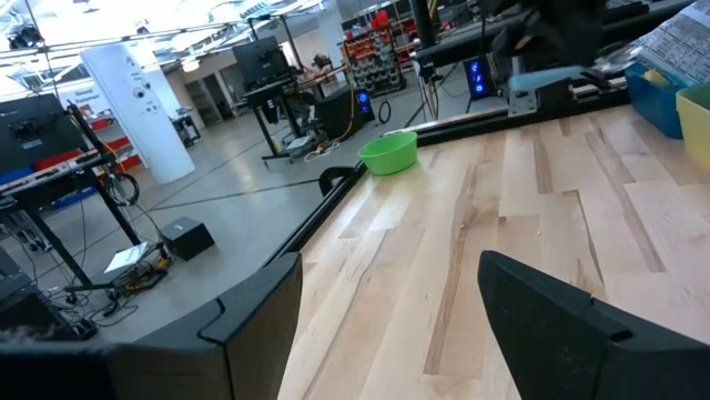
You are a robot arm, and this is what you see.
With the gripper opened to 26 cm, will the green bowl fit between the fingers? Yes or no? yes
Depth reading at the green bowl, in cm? 68.3
